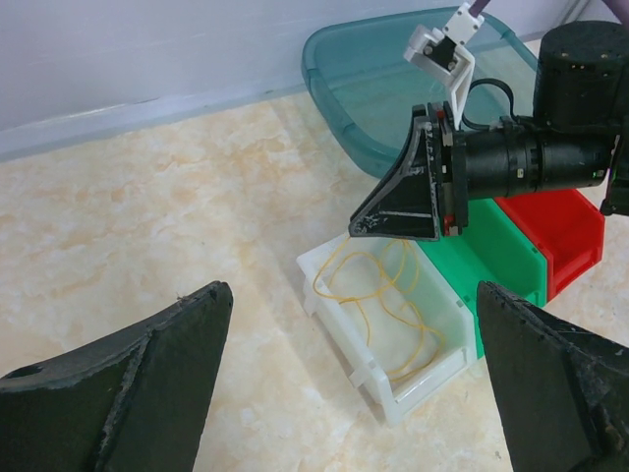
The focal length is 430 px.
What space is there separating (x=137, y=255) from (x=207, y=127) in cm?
20.3

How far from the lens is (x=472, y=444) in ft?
1.391

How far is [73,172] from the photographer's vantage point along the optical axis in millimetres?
526

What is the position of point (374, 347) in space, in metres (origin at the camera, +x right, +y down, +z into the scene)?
(0.067, 0.122, 0.460)

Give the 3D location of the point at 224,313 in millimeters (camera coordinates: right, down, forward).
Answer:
(-29, 26, 144)

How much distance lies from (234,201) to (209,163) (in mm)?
65

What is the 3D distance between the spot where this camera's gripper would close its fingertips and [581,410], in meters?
0.083

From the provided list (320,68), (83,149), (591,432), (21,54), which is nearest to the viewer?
(591,432)

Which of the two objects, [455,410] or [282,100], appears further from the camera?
[282,100]

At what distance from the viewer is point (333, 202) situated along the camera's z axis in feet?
1.810

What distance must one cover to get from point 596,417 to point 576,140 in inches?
10.99

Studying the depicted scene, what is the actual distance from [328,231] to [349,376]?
0.175 m

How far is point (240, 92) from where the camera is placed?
626mm

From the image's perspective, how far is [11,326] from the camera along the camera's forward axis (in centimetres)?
43.3

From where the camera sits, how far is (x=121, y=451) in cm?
8.3

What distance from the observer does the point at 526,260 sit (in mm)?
467

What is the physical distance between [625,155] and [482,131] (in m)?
0.099

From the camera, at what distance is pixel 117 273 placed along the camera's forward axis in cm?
47.2

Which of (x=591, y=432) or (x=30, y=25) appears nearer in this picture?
(x=591, y=432)

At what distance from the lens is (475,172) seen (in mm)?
312

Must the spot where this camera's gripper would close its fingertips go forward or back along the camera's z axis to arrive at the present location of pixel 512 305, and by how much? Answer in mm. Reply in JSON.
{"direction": "back", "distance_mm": 38}

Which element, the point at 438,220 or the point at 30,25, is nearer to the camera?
the point at 438,220

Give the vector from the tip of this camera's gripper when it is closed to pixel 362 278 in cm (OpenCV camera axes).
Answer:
(4.4, 3.1, 35.0)

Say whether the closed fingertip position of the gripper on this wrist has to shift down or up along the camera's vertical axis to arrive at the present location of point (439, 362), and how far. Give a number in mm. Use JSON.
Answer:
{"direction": "down", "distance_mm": 109}

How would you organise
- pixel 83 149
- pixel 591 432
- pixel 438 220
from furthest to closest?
pixel 83 149
pixel 438 220
pixel 591 432

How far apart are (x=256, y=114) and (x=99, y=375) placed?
22.39 inches

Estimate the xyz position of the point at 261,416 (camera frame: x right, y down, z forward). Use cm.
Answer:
(-5.0, 17.5, 41.7)
